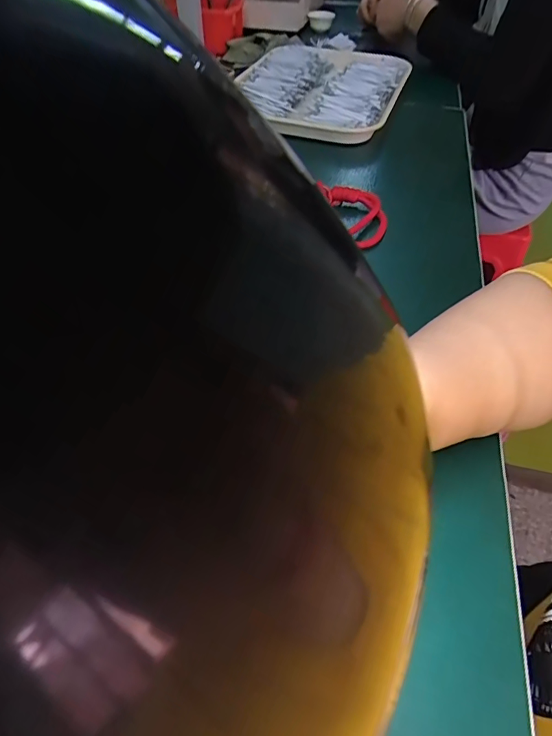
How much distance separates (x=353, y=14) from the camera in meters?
1.090

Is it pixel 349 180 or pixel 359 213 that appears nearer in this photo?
pixel 359 213

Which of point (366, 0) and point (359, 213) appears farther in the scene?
point (366, 0)

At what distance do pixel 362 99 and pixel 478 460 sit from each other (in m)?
0.547

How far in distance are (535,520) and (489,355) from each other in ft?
3.361

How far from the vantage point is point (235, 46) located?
2.674ft

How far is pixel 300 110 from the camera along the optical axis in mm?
605

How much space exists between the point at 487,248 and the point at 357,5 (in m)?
0.664

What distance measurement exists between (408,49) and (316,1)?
371 millimetres

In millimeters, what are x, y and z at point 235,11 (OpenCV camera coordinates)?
(-74, -649, 818)

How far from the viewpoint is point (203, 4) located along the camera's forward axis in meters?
0.746

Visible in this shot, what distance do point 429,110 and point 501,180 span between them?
0.336 m

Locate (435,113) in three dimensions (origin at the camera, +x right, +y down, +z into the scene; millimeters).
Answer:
(246, -392, 692)

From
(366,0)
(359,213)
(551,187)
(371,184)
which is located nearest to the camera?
(359,213)

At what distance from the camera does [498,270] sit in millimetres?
1128

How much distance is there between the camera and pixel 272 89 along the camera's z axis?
61.9cm

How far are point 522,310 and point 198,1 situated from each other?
0.787 meters

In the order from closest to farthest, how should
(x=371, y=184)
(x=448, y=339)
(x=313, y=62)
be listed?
1. (x=448, y=339)
2. (x=371, y=184)
3. (x=313, y=62)

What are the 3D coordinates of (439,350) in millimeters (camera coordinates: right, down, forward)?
(82, -9, 227)

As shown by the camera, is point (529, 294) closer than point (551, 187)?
Yes

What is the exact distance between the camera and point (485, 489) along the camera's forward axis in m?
0.244

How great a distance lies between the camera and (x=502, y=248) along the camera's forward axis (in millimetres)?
1077

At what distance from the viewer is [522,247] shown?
1.070m
